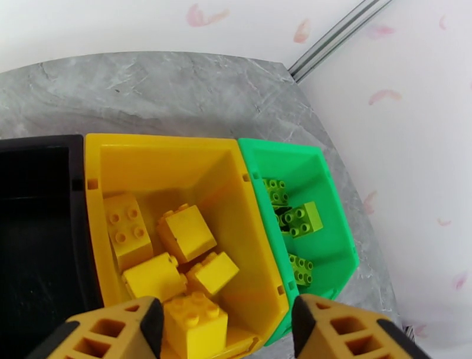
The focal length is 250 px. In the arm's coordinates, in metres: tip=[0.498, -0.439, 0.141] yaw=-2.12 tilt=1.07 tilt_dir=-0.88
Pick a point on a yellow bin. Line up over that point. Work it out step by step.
Yellow bin: at (159, 144)
Where the gripper would land: (177, 305)
Offset right in the image ~ -0.027 m
Offset up in the image ~ 0.100 m
Image right, in the arm's axes = (cos(yaw), sin(yaw)) = (cos(-2.12), sin(-2.12)) = (-0.522, -0.853)
Image up, in the arm's axes = (-sin(yaw), cos(yaw)) = (0.853, -0.522)
Move = offset right * image right + offset up * image up = -0.027 * (-0.522, -0.853) + 0.100 * (0.853, -0.522) = (0.099, -0.029) m
Goal = tip + move = (0.498, -0.439) + (0.099, -0.029) = (0.597, -0.468) m
Distance to move = sqrt(0.099**2 + (-0.029)**2) = 0.103 m
Lined up before the move (within 0.02 m)? 0.103 >= 0.02, so no
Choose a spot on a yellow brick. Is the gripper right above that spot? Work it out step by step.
Yellow brick: at (194, 323)
Where the gripper would land: (177, 305)
Offset right in the image ~ 0.008 m
Offset up in the image ~ -0.011 m
Image right, in the arm's axes = (cos(yaw), sin(yaw)) = (cos(-2.12), sin(-2.12)) = (-0.522, -0.853)
Image up, in the arm's axes = (-sin(yaw), cos(yaw)) = (0.853, -0.522)
Move = offset right * image right + offset up * image up = 0.008 * (-0.522, -0.853) + (-0.011) * (0.853, -0.522) = (-0.014, -0.001) m
Goal = tip + move = (0.498, -0.439) + (-0.014, -0.001) = (0.484, -0.440) m
Distance to move = sqrt((-0.014)**2 + (-0.001)**2) = 0.014 m
Lined up (within 0.02 m)? 0.014 < 0.02, so yes
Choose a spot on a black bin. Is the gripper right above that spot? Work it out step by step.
Black bin: at (41, 147)
Where the gripper would land: (177, 305)
Offset right in the image ~ -0.105 m
Offset up in the image ~ 0.073 m
Image right, in the arm's axes = (cos(yaw), sin(yaw)) = (cos(-2.12), sin(-2.12)) = (-0.522, -0.853)
Image up, in the arm's axes = (-sin(yaw), cos(yaw)) = (0.853, -0.522)
Move = offset right * image right + offset up * image up = -0.105 * (-0.522, -0.853) + 0.073 * (0.853, -0.522) = (0.117, 0.051) m
Goal = tip + move = (0.498, -0.439) + (0.117, 0.051) = (0.615, -0.388) m
Distance to move = sqrt(0.117**2 + 0.051**2) = 0.128 m
Lined up (within 0.02 m)? 0.128 >= 0.02, so no
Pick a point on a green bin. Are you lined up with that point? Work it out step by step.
Green bin: at (283, 150)
Where the gripper would land: (177, 305)
Offset right in the image ~ 0.086 m
Offset up in the image ~ 0.138 m
Image right, in the arm's axes = (cos(yaw), sin(yaw)) = (cos(-2.12), sin(-2.12)) = (-0.522, -0.853)
Image up, in the arm's axes = (-sin(yaw), cos(yaw)) = (0.853, -0.522)
Move = offset right * image right + offset up * image up = 0.086 * (-0.522, -0.853) + 0.138 * (0.853, -0.522) = (0.073, -0.145) m
Goal = tip + move = (0.498, -0.439) + (0.073, -0.145) = (0.571, -0.584) m
Distance to move = sqrt(0.073**2 + (-0.145)**2) = 0.162 m
Lined up (within 0.02 m)? 0.162 >= 0.02, so no
